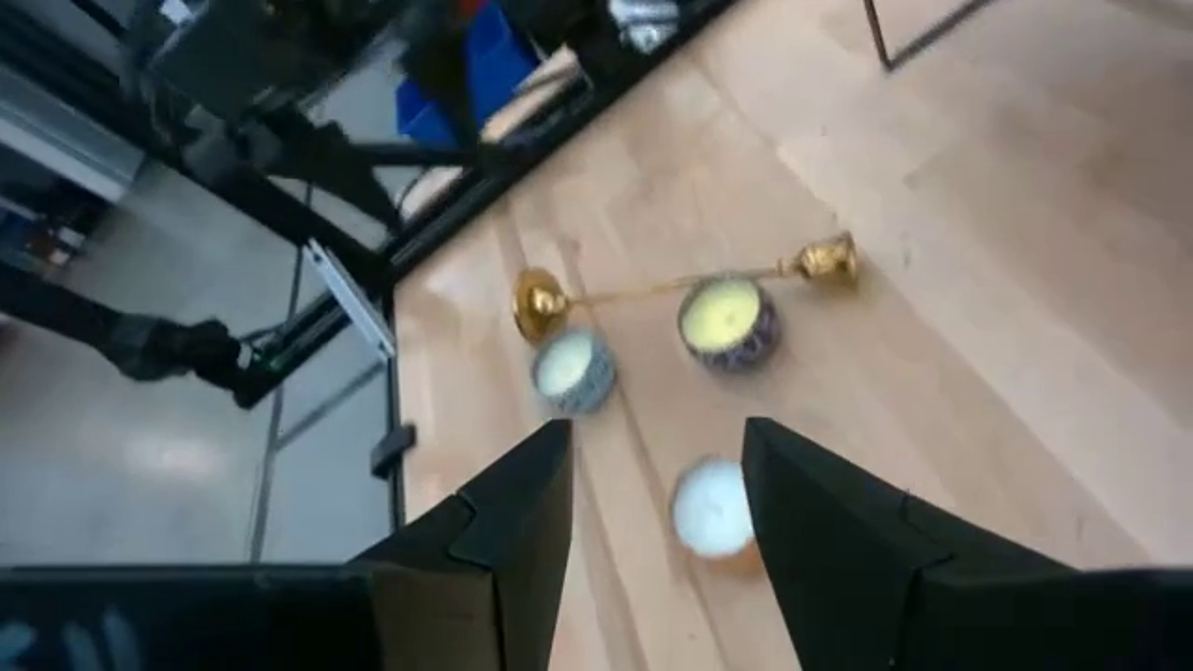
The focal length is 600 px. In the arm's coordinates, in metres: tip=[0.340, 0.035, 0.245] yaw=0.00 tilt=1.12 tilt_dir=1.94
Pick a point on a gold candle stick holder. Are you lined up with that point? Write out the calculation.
Gold candle stick holder: at (822, 263)
Going straight down, the gripper lands at: (953, 642)
Gap right in the image ≈ -0.001 m
Gap up in the image ≈ 0.207 m
Image right, in the arm's axes = (cos(yaw), sin(yaw)) = (cos(0.00), sin(0.00)) = (1.000, 0.000)
Image up, in the arm's axes = (-sin(yaw), cos(yaw)) = (0.000, 1.000)
Move = gap right × image right + gap up × image up = -0.001 × (1.000, 0.000) + 0.207 × (0.000, 1.000) = (-0.001, 0.207) m
New position = tip + move = (0.340, 0.035) + (-0.001, 0.207) = (0.339, 0.242) m
Length of the move = √((-0.001)² + 0.207²) = 0.207 m
Lined up (within 0.02 m)? 0.207 ≥ 0.02, so no
